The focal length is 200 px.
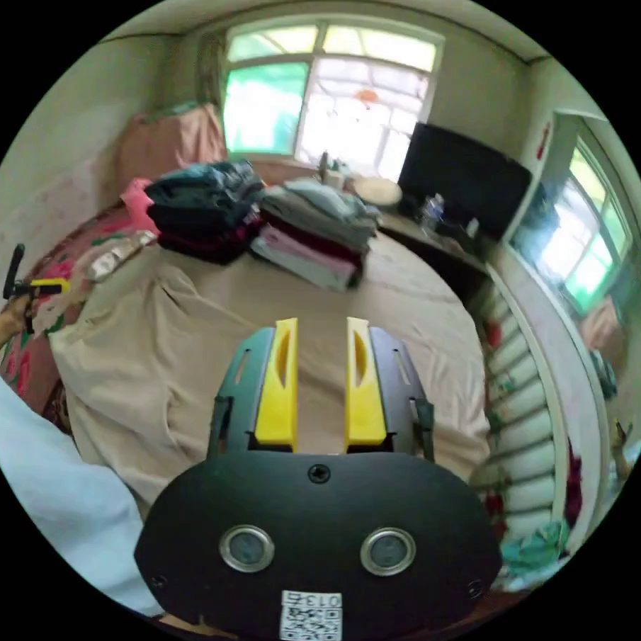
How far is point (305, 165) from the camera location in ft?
4.080

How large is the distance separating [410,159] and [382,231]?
2.149 feet

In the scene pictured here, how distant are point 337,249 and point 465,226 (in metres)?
1.126

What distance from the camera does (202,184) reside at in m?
0.413

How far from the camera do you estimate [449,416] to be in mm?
363

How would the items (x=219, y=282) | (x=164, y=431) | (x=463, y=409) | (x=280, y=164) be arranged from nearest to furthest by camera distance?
(x=164, y=431)
(x=463, y=409)
(x=219, y=282)
(x=280, y=164)

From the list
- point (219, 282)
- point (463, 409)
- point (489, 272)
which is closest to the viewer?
point (463, 409)

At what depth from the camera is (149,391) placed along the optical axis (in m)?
0.276

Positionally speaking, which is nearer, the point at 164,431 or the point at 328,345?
the point at 164,431

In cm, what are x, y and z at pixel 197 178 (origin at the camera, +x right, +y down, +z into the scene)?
(-34.4, -39.7, 40.2)

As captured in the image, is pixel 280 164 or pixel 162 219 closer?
pixel 162 219

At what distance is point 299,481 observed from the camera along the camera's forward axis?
0.042 metres

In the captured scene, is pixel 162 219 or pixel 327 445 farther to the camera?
pixel 162 219

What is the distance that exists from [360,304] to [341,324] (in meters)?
0.104

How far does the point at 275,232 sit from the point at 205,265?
0.802ft

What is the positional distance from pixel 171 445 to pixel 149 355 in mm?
206

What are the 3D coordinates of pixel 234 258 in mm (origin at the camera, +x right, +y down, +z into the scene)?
(-280, -202, 584)

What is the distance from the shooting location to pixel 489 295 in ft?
3.004

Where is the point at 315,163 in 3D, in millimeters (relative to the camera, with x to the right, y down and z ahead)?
(-34, -1247, 1284)

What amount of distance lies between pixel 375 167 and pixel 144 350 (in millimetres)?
1846

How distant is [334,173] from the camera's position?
1181 millimetres

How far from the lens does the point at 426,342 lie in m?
0.498

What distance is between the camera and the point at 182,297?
0.428 metres
